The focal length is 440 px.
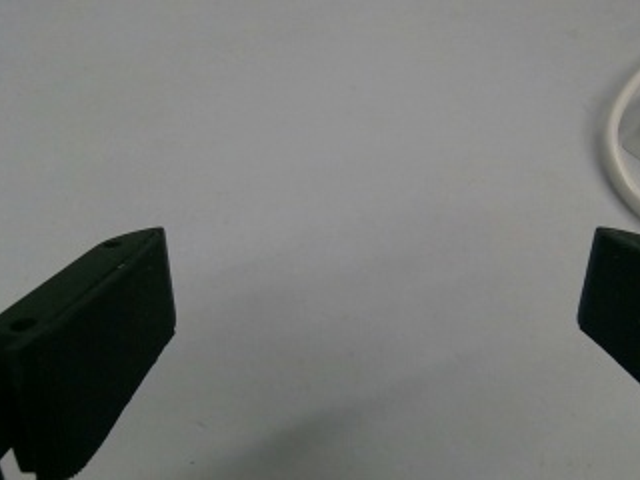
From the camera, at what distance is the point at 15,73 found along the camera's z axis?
21.6 centimetres

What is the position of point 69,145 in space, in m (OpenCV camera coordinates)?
(-0.108, -0.041, 0.194)

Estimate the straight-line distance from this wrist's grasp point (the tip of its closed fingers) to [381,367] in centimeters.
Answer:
5.5

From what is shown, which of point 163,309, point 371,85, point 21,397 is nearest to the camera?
point 21,397

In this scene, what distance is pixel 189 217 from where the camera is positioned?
177mm

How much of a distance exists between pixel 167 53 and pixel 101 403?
207 millimetres

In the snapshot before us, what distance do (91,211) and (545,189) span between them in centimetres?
19.6

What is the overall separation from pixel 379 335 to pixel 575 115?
0.171 meters

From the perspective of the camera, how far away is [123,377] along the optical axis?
0.252 ft

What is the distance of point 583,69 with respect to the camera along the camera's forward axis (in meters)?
0.249

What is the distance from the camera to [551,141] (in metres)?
0.213

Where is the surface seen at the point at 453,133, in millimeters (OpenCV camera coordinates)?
(66, -53, 212)

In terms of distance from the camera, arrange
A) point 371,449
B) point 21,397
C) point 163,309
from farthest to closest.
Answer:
point 371,449 → point 163,309 → point 21,397

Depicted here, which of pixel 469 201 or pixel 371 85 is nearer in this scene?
pixel 469 201

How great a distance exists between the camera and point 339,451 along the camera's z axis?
0.133m

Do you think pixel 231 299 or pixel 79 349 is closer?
pixel 79 349

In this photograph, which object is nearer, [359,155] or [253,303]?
[253,303]

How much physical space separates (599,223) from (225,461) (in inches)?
7.04

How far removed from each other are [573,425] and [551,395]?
0.011m

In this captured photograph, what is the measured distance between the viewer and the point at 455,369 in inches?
5.83

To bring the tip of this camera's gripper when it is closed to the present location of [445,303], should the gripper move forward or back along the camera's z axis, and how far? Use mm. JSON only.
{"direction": "forward", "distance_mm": 51}

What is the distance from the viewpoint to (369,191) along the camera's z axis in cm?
18.9

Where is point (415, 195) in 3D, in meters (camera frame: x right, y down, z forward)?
(0.042, -0.020, 0.189)

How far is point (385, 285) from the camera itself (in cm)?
16.4

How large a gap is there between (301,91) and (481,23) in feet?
0.445

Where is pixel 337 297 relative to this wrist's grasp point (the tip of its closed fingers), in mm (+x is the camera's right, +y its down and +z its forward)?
(-11, 19, 50)

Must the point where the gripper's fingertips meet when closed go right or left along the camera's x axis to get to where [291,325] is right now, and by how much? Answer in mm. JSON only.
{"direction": "left", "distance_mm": 27}
